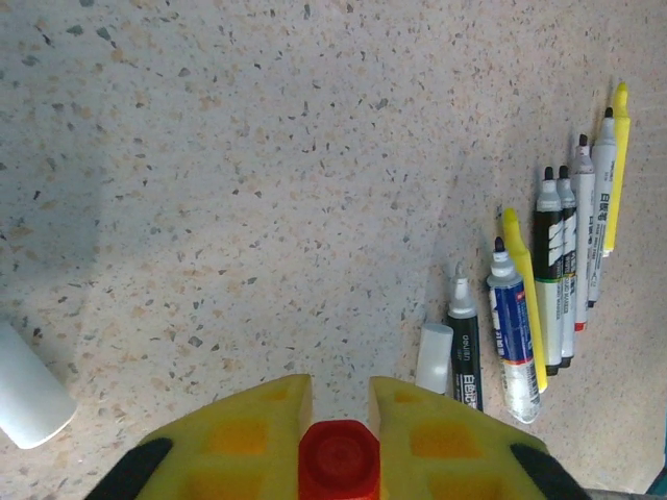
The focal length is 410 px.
Give me the range from the camera to the white cap at (435, 357). In inches, please. Digits only. 8
quick check: the red cap at (339, 458) or the table at (210, 156) closer to cam? red cap
Any idea how far the red cap at (339, 458) is from the white cap at (435, 357), in inches? Digits only. 5
Where along the depth axis is the spot at (507, 239), counting from the camera, in inches? Digits only. 9
depth of the spot at (599, 88)
In inches, please. Digits only. 11
Roughly how much farther back than the spot at (183, 103) is the spot at (381, 292), in inches? Digits only. 2
